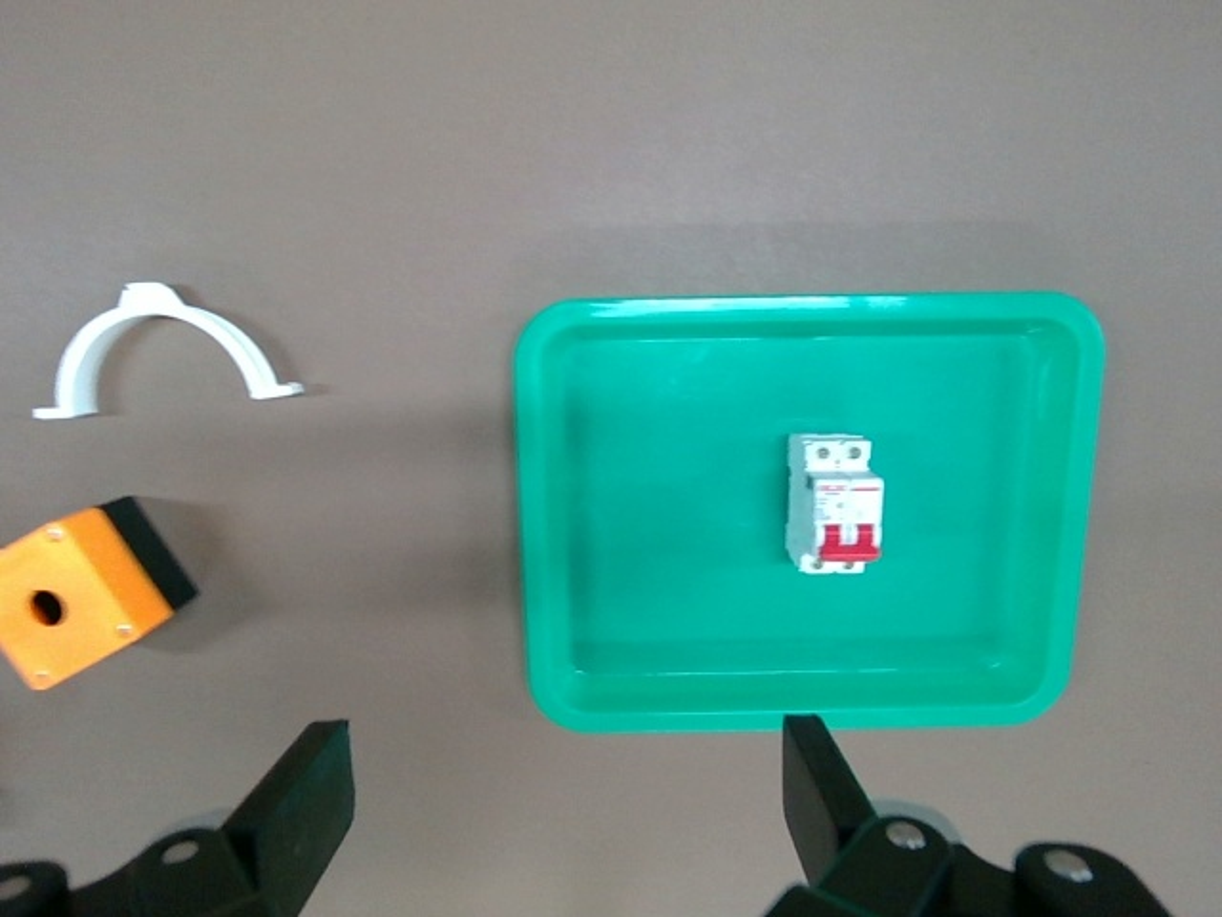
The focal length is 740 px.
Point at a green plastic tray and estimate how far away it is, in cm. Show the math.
Pixel: (676, 619)
Edges: (521, 516), (1086, 507)
Size in the image = √((1086 − 521)² + (516 − 507)²) = 565 px
Actual size ≈ 32.9 cm
Distance = focal length × actual size / size in the image = 740 × 32.9 / 565 = 43.1 cm
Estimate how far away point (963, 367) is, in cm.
43.9
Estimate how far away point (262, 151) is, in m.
0.417
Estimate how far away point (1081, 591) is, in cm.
46.8
